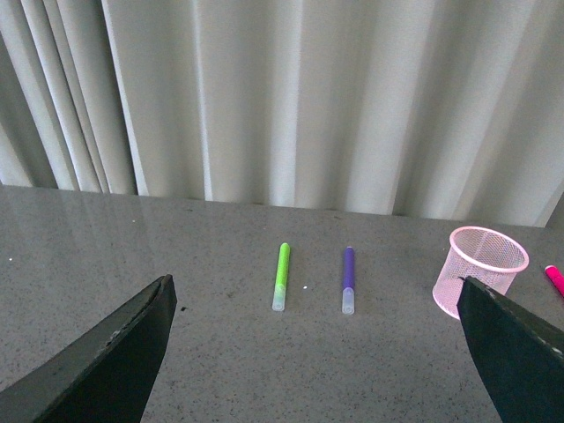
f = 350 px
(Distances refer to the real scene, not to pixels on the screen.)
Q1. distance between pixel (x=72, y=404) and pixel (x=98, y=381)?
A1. Roughly 0.006 metres

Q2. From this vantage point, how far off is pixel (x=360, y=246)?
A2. Roughly 0.587 metres

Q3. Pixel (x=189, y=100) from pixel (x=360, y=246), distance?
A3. Roughly 0.384 metres

